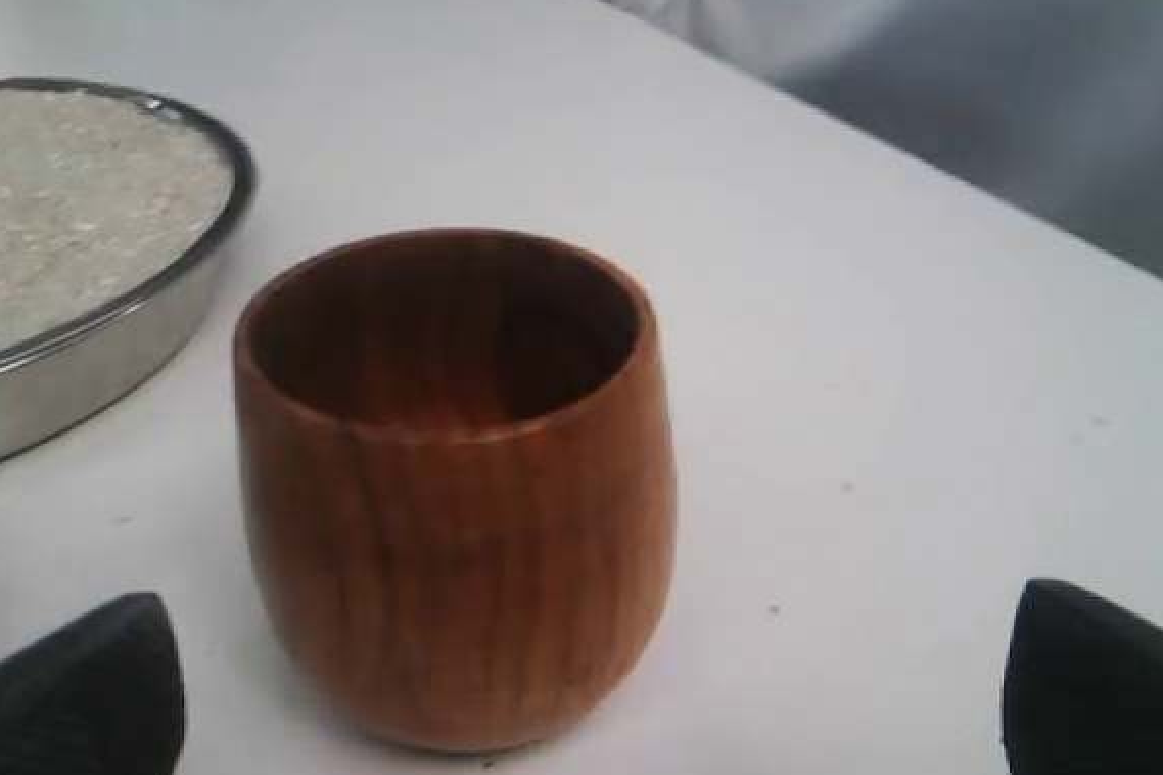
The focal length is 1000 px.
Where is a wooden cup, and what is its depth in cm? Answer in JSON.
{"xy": [452, 416], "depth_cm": 20.1}
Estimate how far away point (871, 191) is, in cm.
39.3
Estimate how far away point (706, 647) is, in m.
0.210
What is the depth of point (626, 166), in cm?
40.8
